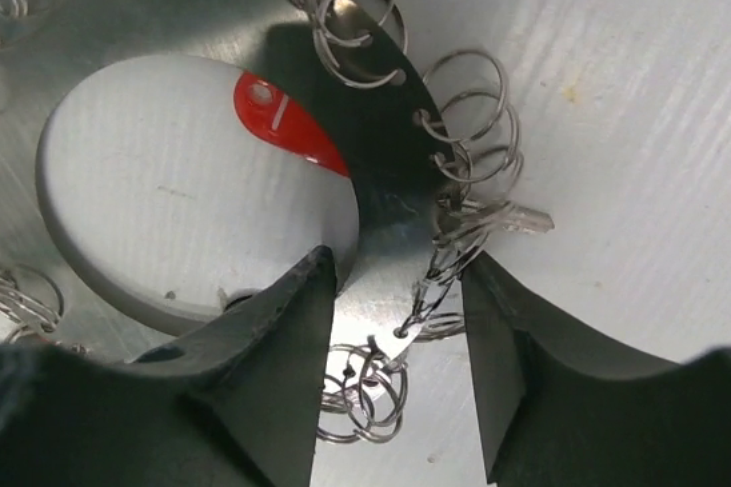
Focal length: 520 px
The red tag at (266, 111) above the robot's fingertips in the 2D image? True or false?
True.

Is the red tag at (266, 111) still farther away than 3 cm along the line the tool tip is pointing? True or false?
false

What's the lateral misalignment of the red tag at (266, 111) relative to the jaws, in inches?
For the red tag at (266, 111): 1.3 in to the left.

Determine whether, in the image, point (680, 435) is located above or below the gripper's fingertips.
In the image, point (680, 435) is below the gripper's fingertips.

